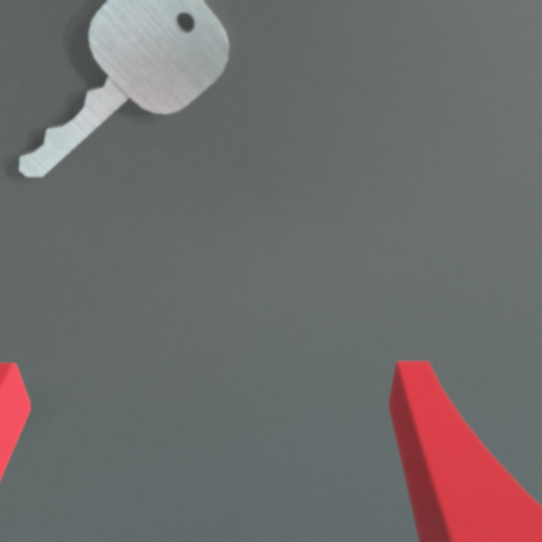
pixel x=186, y=244 or pixel x=130, y=481 closer to end-of-arm tool: pixel x=186, y=244
pixel x=383, y=302 ahead of fingertips along the tool axis: 6 centimeters
required lateral move for the key: left
pixel x=383, y=302 L-R distance from jaws: right 4 centimeters
